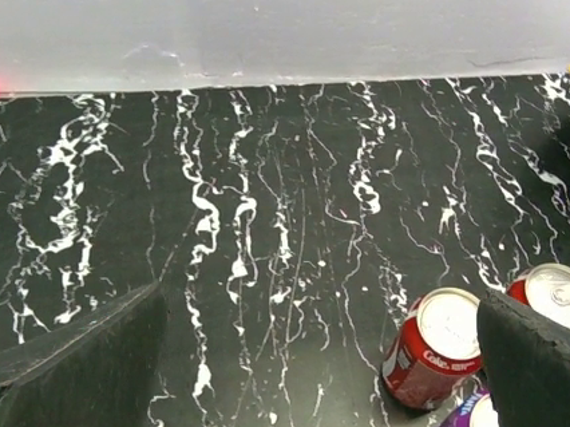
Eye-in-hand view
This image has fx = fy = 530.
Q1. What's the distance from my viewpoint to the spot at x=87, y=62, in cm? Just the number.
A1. 62.4

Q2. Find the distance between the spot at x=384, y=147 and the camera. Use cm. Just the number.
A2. 59.7

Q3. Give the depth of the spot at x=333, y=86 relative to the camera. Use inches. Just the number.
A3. 25.8

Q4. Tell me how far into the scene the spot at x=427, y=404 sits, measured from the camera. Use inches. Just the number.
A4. 16.2

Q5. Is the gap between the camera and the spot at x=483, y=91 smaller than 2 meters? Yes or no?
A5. Yes

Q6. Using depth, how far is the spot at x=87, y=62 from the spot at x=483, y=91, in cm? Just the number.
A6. 48.0

